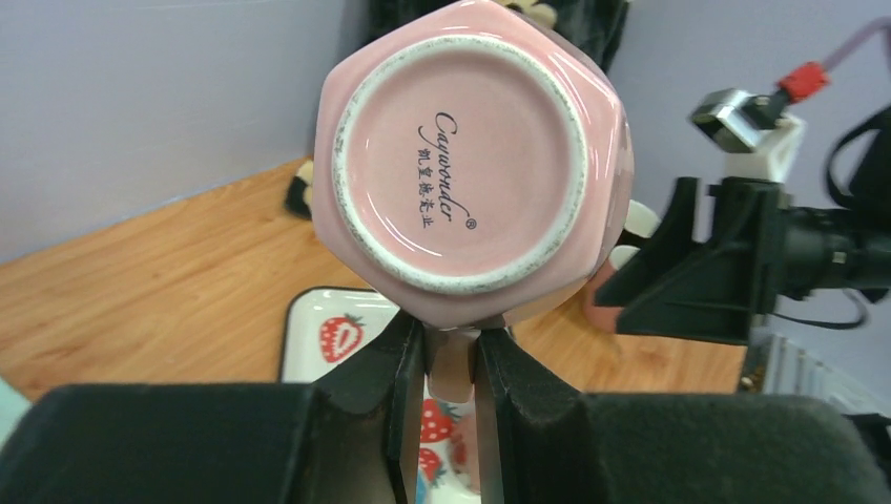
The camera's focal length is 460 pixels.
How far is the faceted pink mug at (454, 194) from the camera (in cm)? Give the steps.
Real span ≈ 6.1 cm
Endpoints: (352, 268), (609, 83)
Span in the image = √((609 − 352)² + (268 − 83)²) = 317 px
Depth = focal length × real span / span in the image = 460 × 6.1 / 317 = 8.9 cm
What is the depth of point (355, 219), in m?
0.09
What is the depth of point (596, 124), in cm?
8.3
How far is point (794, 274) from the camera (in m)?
0.29
